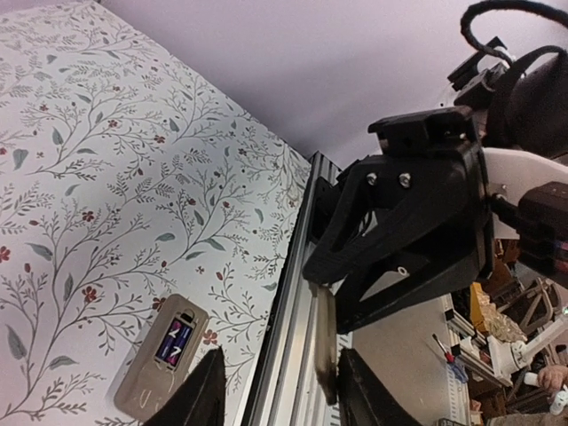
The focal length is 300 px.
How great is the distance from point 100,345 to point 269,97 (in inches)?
24.07

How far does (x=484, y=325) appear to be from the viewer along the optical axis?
3.288ft

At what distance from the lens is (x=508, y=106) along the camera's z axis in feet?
0.48

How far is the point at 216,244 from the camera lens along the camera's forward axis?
37.9 centimetres

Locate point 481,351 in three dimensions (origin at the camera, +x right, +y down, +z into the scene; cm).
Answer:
(61.9, 44.3, 72.5)

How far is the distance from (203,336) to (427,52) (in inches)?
26.21

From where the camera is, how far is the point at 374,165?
0.15 m

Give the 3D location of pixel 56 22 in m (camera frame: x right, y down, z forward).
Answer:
(-0.442, -0.365, 0.402)

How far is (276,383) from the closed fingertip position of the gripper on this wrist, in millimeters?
261

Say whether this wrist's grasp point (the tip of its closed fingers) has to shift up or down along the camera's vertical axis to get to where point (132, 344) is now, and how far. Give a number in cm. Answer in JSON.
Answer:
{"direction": "down", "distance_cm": 7.4}

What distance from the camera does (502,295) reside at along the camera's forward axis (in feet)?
10.12

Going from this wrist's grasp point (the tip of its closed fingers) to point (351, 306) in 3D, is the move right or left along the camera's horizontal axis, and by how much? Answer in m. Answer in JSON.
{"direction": "right", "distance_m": 0.031}

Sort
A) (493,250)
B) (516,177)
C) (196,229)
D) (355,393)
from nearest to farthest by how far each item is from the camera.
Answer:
(355,393) → (516,177) → (493,250) → (196,229)

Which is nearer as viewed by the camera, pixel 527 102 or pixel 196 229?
pixel 527 102

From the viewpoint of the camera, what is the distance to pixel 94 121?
35.4 cm

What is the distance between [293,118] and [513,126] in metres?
0.59

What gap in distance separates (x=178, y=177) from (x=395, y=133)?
0.32 meters

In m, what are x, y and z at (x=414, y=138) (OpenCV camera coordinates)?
(0.067, -0.035, 0.141)

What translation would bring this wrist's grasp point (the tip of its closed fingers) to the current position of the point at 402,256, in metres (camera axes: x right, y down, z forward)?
(0.064, -0.026, 0.059)

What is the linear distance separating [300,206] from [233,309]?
264 millimetres

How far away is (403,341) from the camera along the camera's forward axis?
51.0cm

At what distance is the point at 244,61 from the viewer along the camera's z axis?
24.96 inches

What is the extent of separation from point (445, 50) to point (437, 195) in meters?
0.61

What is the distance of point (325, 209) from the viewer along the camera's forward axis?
559 mm

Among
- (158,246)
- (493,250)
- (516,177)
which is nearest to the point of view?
(516,177)

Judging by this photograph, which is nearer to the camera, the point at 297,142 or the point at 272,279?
the point at 272,279
